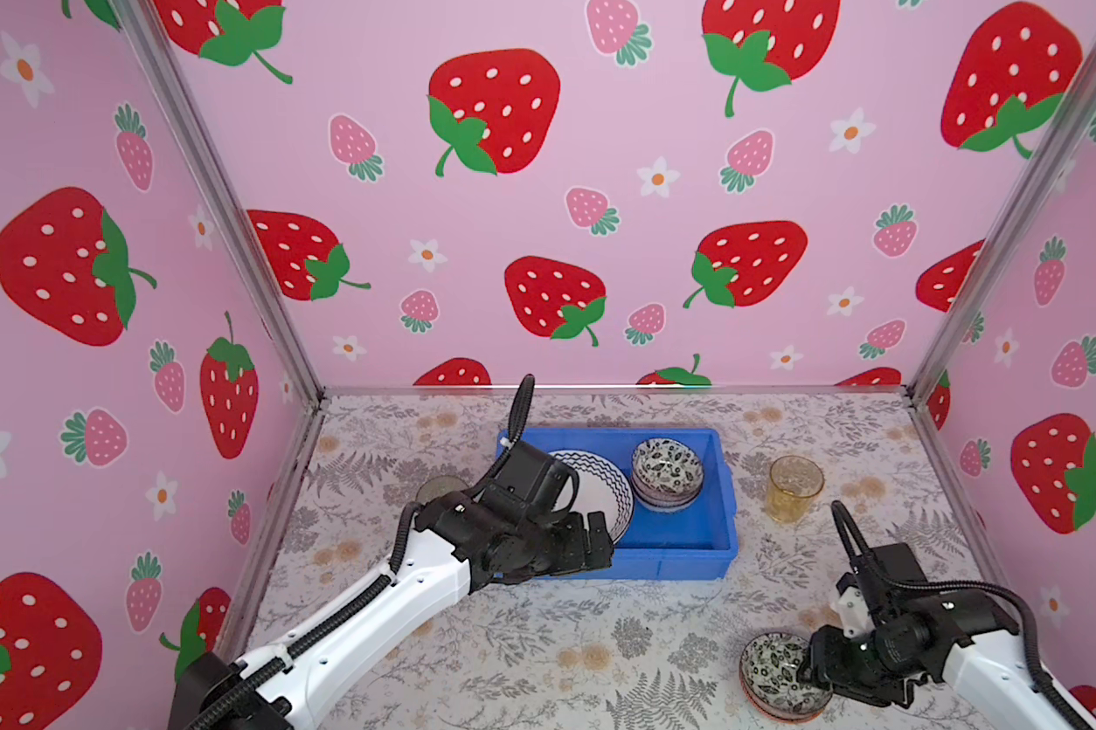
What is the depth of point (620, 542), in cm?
98.2
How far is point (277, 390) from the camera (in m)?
1.170
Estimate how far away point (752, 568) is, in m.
0.998
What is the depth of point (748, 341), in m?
1.195
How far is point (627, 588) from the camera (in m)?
0.979
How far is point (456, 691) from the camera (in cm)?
88.2
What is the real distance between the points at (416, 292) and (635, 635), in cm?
68.3
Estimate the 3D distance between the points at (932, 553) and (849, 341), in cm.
41.3
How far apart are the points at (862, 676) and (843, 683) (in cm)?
2.2
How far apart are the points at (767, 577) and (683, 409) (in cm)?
37.3
